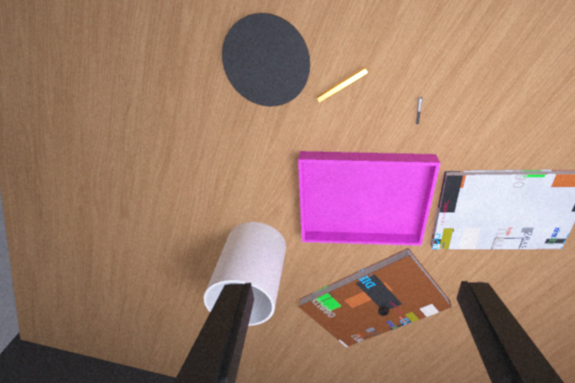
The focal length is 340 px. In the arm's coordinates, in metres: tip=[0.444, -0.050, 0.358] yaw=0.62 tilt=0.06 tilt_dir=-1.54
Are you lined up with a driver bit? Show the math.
Driver bit: pixel (342, 84)
Spot straight below the gripper: (345, 73)
Error right in the image ~ -0.003 m
Error up in the image ~ -0.010 m
Image right, in the arm's axes = (cos(yaw), sin(yaw)) = (cos(0.62), sin(0.62)) = (0.814, 0.581)
Image up, in the arm's axes = (-sin(yaw), cos(yaw)) = (-0.581, 0.814)
Move = error right * image right + error up * image up = -0.003 * (0.814, 0.581) + (-0.010) * (-0.581, 0.814) = (0.003, -0.010) m
Goal = tip + move = (0.444, -0.050) + (0.003, -0.010) = (0.447, -0.060) m
Length of the move = sqrt(0.003**2 + (-0.010)**2) = 0.010 m
Lined up (within 0.02 m)? 0.010 < 0.02, so yes
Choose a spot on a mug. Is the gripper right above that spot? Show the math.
Mug: pixel (252, 263)
Spot straight below the gripper: (345, 73)
Error right in the image ~ -0.114 m
Error up in the image ~ -0.213 m
Image right, in the arm's axes = (cos(yaw), sin(yaw)) = (cos(0.62), sin(0.62)) = (0.814, 0.581)
Image up, in the arm's axes = (-sin(yaw), cos(yaw)) = (-0.581, 0.814)
Move = error right * image right + error up * image up = -0.114 * (0.814, 0.581) + (-0.213) * (-0.581, 0.814) = (0.031, -0.240) m
Goal = tip + move = (0.444, -0.050) + (0.031, -0.240) = (0.475, -0.290) m
Length of the move = sqrt(0.031**2 + (-0.240)**2) = 0.242 m
Lined up (within 0.02 m)? 0.242 >= 0.02, so no
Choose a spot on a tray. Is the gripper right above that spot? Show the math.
Tray: pixel (366, 197)
Spot straight below the gripper: (345, 73)
Error right in the image ~ 0.032 m
Error up in the image ~ -0.162 m
Image right, in the arm's axes = (cos(yaw), sin(yaw)) = (cos(0.62), sin(0.62)) = (0.814, 0.581)
Image up, in the arm's axes = (-sin(yaw), cos(yaw)) = (-0.581, 0.814)
Move = error right * image right + error up * image up = 0.032 * (0.814, 0.581) + (-0.162) * (-0.581, 0.814) = (0.120, -0.113) m
Goal = tip + move = (0.444, -0.050) + (0.120, -0.113) = (0.564, -0.163) m
Length of the move = sqrt(0.120**2 + (-0.113)**2) = 0.165 m
Lined up (within 0.02 m)? 0.165 >= 0.02, so no
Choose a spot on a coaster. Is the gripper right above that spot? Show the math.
Coaster: pixel (266, 59)
Spot straight below the gripper: (345, 73)
Error right in the image ~ -0.085 m
Error up in the image ~ 0.015 m
Image right, in the arm's axes = (cos(yaw), sin(yaw)) = (cos(0.62), sin(0.62)) = (0.814, 0.581)
Image up, in the arm's axes = (-sin(yaw), cos(yaw)) = (-0.581, 0.814)
Move = error right * image right + error up * image up = -0.085 * (0.814, 0.581) + 0.015 * (-0.581, 0.814) = (-0.078, -0.037) m
Goal = tip + move = (0.444, -0.050) + (-0.078, -0.037) = (0.366, -0.087) m
Length of the move = sqrt((-0.078)**2 + (-0.037)**2) = 0.086 m
Lined up (within 0.02 m)? 0.086 >= 0.02, so no
